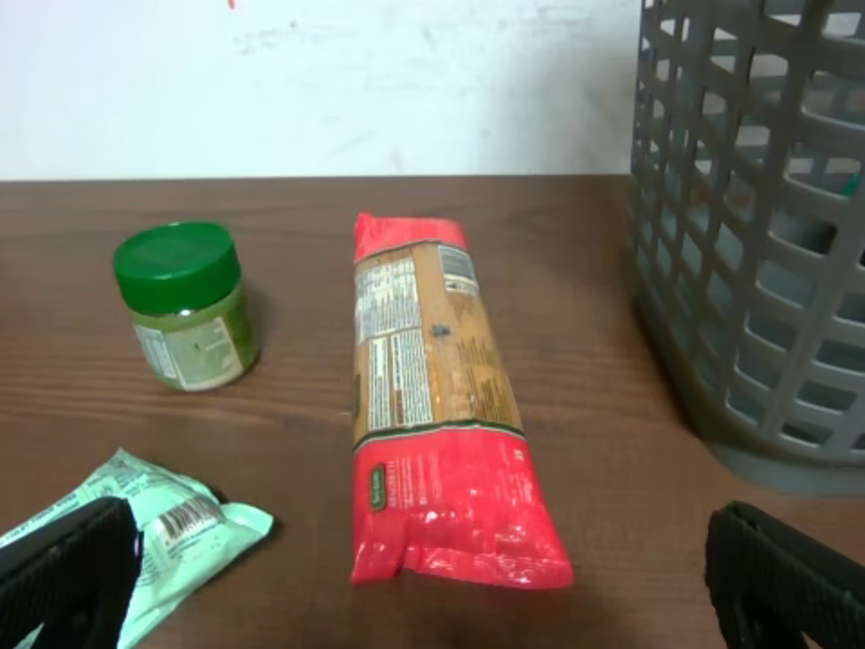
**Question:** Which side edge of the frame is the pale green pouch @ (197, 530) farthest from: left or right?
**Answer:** Right.

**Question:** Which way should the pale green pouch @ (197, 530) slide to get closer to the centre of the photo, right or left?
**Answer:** Right.

